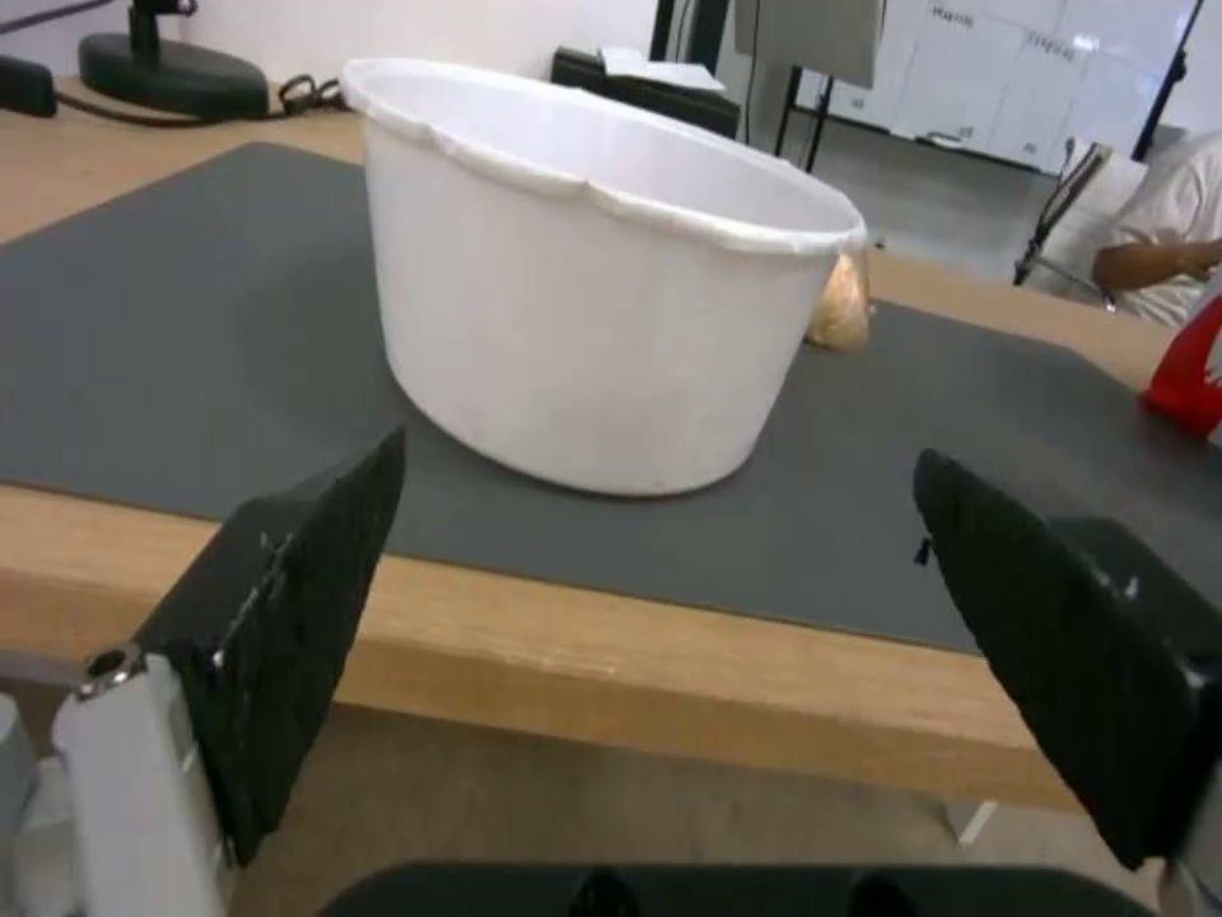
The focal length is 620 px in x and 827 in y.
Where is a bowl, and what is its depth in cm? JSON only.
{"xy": [573, 293], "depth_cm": 20.2}
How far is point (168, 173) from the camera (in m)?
0.408
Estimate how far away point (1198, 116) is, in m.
2.576
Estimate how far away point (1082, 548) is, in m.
0.083
